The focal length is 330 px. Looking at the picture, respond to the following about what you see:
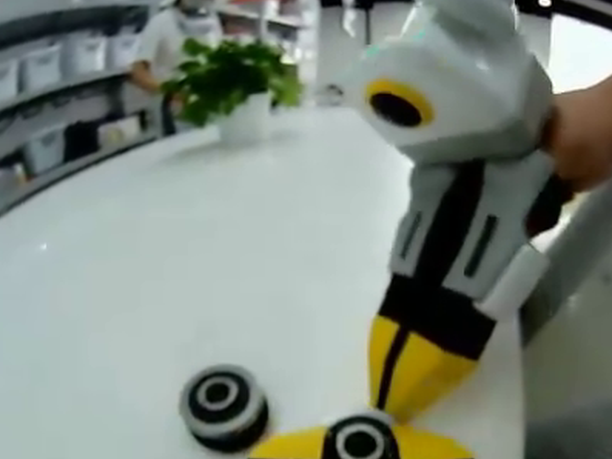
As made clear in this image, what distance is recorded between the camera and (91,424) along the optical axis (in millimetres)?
136

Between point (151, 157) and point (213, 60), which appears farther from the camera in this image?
point (151, 157)

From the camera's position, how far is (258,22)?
117.70 inches

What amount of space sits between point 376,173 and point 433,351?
1.378 feet

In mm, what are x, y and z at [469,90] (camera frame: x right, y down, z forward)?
(53, -50, 95)

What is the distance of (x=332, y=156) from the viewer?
0.623 metres

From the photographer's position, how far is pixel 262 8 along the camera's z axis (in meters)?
2.948

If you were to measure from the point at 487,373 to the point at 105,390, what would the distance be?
23.3cm

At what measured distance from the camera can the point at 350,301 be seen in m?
0.222

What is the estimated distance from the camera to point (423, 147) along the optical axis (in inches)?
5.40

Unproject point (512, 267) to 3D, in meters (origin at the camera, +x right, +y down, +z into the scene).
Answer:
(0.071, 0.011, 0.096)

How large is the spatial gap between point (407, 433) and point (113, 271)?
1.017ft

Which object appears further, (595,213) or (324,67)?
(324,67)

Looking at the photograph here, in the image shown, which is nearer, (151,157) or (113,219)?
(113,219)

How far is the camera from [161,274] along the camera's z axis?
27.7cm

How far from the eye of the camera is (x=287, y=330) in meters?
0.201

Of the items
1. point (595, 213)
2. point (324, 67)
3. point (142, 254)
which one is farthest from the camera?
point (324, 67)

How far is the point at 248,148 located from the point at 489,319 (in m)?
0.737

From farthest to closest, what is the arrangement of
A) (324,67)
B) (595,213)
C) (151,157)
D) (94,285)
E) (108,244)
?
(324,67) → (151,157) → (108,244) → (94,285) → (595,213)

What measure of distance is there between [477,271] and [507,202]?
0.030m

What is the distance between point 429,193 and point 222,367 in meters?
0.136

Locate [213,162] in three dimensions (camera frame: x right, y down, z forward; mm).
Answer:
(-201, -147, 679)

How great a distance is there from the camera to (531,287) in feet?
0.321
